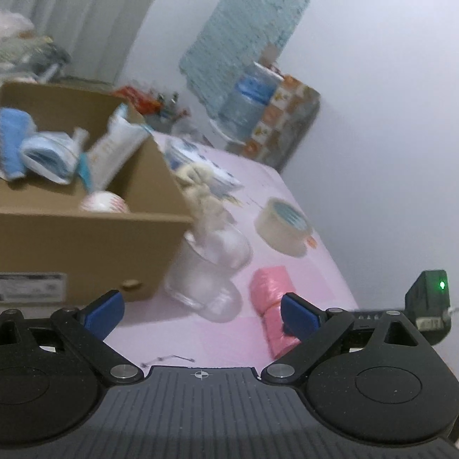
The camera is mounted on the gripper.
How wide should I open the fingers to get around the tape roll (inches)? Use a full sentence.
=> The width across the tape roll works out to 3.9 inches.
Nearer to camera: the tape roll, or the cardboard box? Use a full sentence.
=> The tape roll and the cardboard box differ in depth, and the closer of them is the cardboard box.
